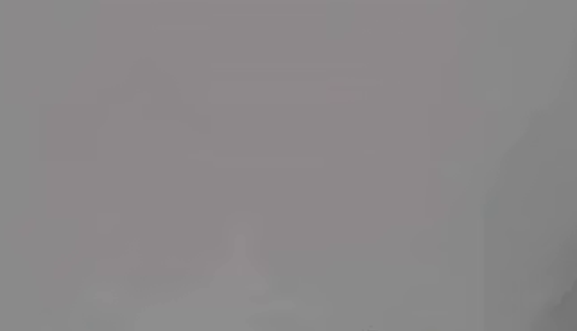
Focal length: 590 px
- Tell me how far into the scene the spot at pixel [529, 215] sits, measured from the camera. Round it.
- 0.69 m, roughly.
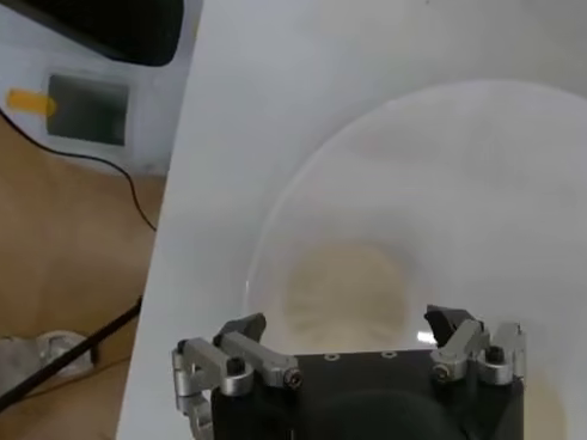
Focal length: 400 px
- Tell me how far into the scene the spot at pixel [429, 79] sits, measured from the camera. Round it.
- 0.27 m, roughly.
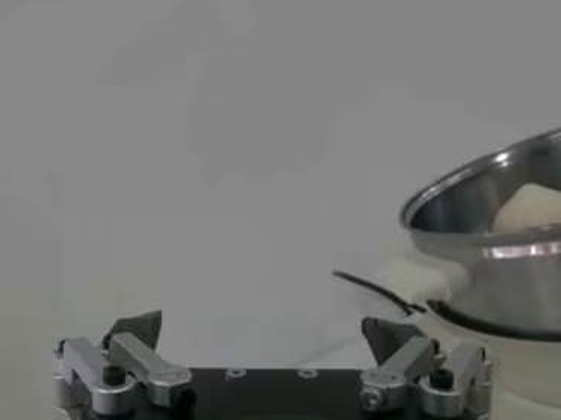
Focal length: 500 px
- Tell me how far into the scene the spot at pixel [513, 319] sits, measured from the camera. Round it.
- 0.35 m, roughly.
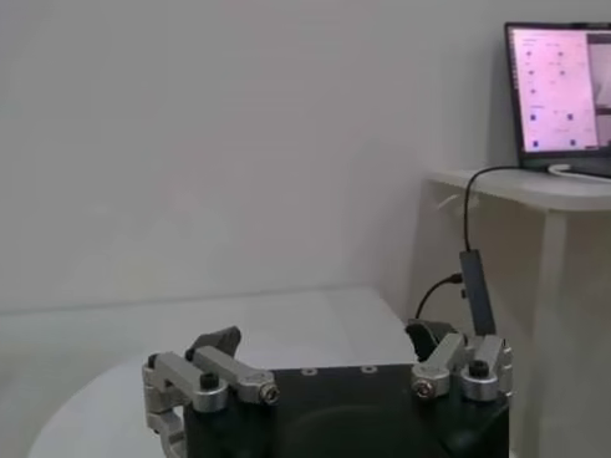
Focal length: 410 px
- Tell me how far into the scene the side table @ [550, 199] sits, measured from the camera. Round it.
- 0.46 m, roughly.
